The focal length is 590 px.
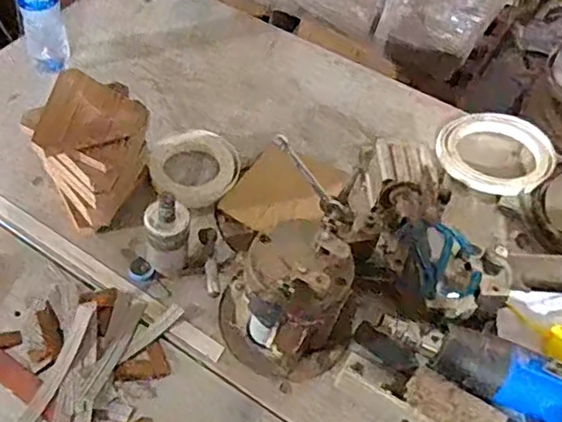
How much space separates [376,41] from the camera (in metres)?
1.68

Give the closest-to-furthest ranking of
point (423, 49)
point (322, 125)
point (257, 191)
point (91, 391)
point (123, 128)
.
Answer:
point (91, 391), point (123, 128), point (257, 191), point (322, 125), point (423, 49)

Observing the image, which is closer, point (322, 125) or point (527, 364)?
point (527, 364)

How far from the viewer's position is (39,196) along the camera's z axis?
2.728ft

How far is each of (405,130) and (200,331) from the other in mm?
497

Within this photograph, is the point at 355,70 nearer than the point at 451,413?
No

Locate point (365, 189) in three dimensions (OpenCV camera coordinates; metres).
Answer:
(0.123, -0.032, 0.895)

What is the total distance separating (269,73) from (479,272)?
1.768 feet

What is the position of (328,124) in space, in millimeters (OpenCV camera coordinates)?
(78, -144, 1004)

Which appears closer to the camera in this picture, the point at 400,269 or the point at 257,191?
the point at 400,269

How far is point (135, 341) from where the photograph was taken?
71.0 cm

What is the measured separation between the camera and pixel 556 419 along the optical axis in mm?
657

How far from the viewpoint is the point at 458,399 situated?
674 mm

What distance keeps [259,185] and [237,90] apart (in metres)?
0.23

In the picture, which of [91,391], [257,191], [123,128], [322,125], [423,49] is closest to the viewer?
[91,391]

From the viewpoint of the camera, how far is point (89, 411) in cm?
64.9

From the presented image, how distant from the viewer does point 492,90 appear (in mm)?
2633

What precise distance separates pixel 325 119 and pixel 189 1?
1.320 ft

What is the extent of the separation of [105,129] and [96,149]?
5.4 centimetres

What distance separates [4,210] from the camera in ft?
2.70

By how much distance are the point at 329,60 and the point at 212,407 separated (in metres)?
0.68

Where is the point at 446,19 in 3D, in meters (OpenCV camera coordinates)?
(0.435, -0.507, 1.627)

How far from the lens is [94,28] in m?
1.08
